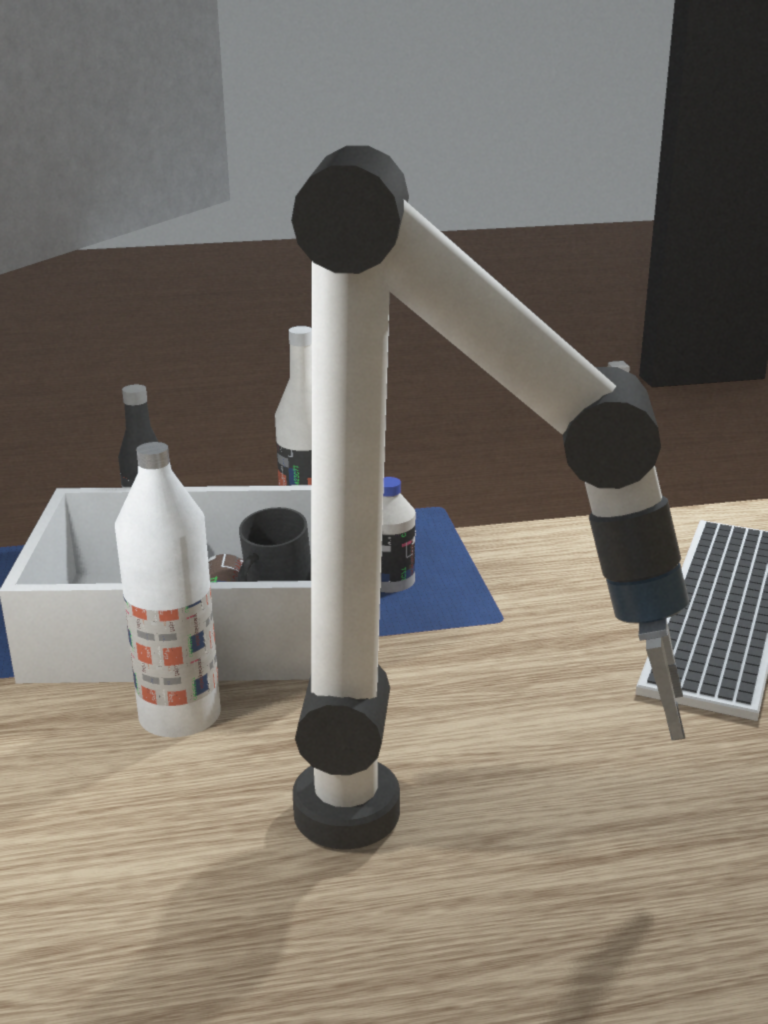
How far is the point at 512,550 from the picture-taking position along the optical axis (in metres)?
1.593

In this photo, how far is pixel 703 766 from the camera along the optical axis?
1179 mm

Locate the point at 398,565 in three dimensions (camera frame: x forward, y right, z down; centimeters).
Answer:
(147.8, 1.8, 6.8)

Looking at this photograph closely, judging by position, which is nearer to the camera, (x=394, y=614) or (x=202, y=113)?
(x=394, y=614)

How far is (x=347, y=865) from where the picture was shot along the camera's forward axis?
1058 mm

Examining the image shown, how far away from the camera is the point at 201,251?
5.570m

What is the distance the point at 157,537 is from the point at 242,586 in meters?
0.168

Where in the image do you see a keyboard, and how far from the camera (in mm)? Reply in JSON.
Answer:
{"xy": [721, 623], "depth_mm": 1392}

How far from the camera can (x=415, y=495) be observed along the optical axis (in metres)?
3.147

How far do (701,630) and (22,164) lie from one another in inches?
182.29

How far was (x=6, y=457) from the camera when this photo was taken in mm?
3396

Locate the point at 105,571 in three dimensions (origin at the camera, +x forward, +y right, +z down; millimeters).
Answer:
(1538, -366, 78)

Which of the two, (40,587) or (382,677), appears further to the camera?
(40,587)

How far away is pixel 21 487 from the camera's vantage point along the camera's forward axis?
3212mm

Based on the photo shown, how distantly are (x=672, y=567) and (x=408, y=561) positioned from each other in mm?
550

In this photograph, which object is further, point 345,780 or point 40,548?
point 40,548

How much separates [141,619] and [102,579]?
1.230 feet

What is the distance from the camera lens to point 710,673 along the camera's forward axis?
4.254 ft
